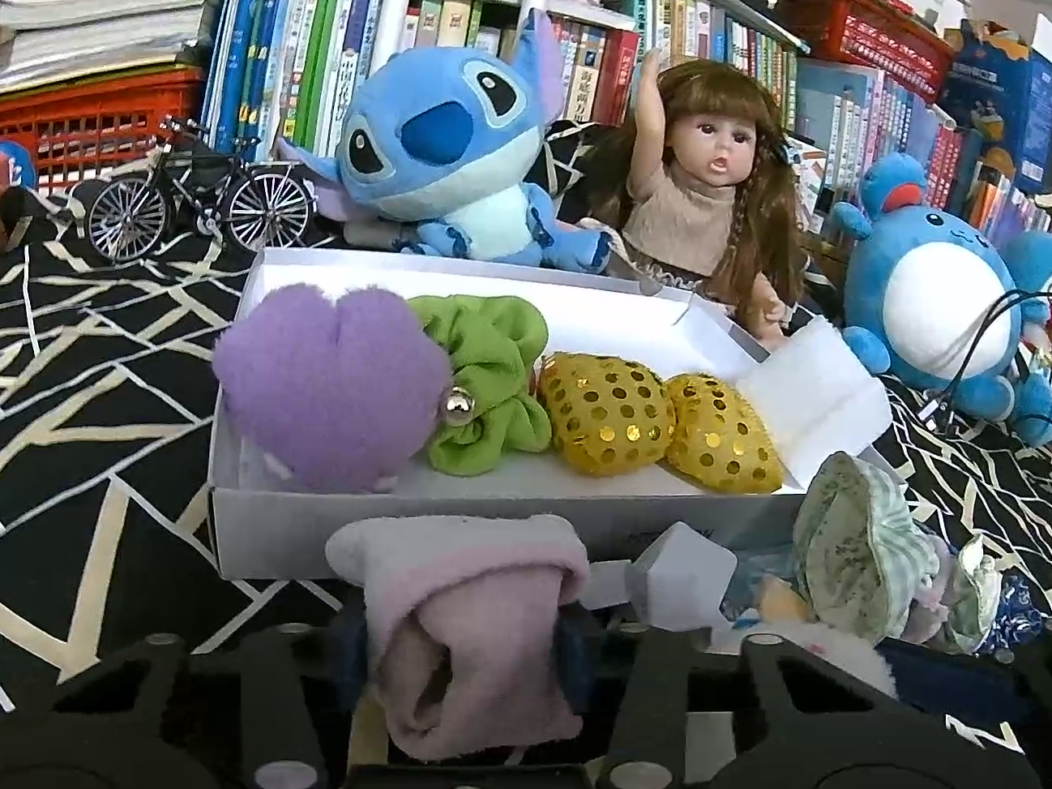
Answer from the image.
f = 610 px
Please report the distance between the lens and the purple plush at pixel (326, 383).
7.7 inches

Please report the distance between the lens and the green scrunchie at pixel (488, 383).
8.9 inches

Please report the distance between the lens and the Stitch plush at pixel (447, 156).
14.1 inches

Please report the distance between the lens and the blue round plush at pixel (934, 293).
16.3 inches

